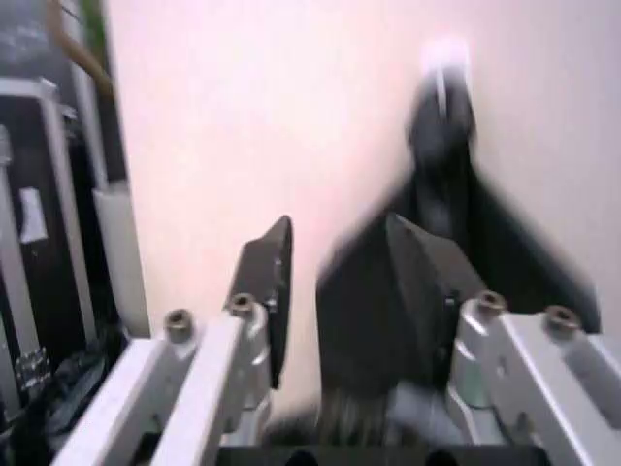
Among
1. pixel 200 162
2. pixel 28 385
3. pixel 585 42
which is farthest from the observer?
pixel 28 385

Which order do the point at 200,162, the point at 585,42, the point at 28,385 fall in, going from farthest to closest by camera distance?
the point at 28,385, the point at 200,162, the point at 585,42

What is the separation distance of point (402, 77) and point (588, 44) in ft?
0.558

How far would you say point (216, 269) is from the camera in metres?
0.568

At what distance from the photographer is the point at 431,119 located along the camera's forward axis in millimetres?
326

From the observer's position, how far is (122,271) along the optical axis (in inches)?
37.40

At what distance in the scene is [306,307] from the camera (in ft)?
1.612

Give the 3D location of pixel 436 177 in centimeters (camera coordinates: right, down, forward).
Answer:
(14.6, -5.0, 35.1)

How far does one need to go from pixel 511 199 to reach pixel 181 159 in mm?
505

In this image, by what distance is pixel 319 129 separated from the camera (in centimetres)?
43.2

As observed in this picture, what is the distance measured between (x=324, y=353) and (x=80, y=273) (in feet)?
3.038

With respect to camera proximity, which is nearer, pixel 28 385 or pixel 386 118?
pixel 386 118

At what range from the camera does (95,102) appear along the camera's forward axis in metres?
1.131

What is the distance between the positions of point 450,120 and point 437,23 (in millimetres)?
95

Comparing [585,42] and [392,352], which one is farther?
[392,352]

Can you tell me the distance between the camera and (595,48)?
28.6cm

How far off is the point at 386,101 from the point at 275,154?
0.567 feet

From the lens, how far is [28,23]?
1198 mm

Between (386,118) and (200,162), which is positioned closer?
(386,118)

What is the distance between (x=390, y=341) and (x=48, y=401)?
94.4 centimetres

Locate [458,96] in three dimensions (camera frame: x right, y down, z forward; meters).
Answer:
(0.153, -0.106, 0.314)

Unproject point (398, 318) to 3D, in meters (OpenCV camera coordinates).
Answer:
(0.117, 0.077, 0.397)

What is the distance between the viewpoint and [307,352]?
1.661ft
